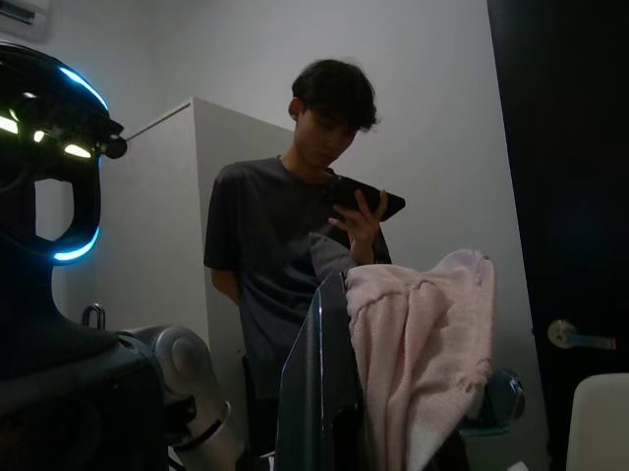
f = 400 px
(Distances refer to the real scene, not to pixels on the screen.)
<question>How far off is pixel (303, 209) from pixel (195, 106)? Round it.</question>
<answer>~52 cm</answer>
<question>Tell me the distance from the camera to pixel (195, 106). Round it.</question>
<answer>~119 cm</answer>
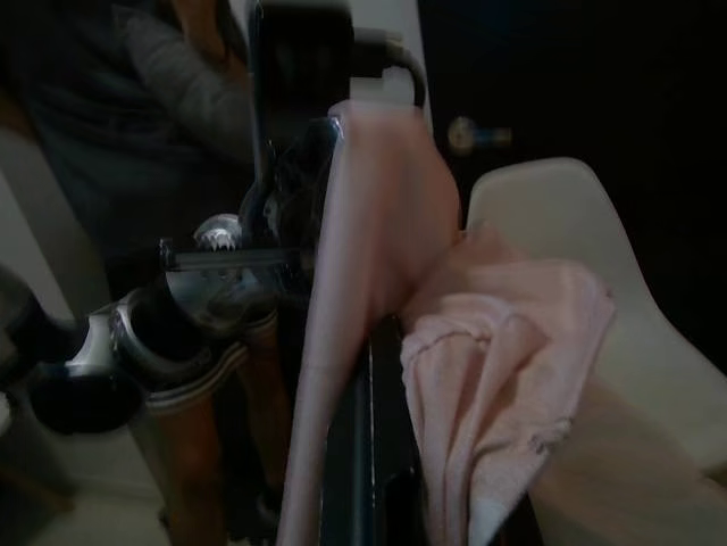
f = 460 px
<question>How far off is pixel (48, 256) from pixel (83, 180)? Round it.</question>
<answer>~17 cm</answer>
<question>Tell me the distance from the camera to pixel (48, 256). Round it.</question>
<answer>~91 cm</answer>
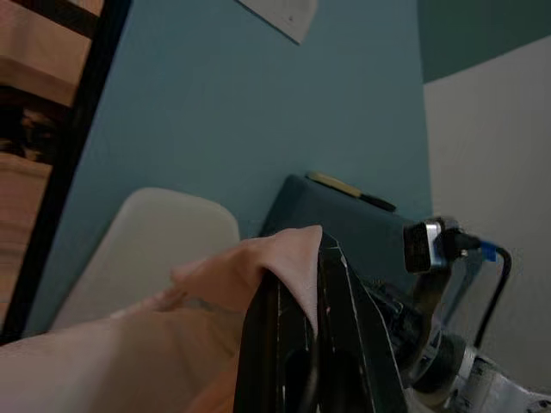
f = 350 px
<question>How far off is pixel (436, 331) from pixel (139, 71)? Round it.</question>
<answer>~65 cm</answer>
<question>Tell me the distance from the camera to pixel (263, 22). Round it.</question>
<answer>~70 cm</answer>
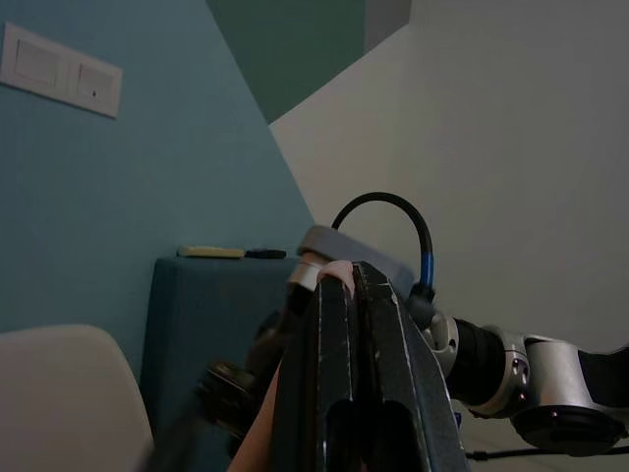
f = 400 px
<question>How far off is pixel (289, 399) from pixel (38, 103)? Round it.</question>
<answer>~76 cm</answer>
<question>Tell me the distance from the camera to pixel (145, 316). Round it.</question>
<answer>~82 cm</answer>
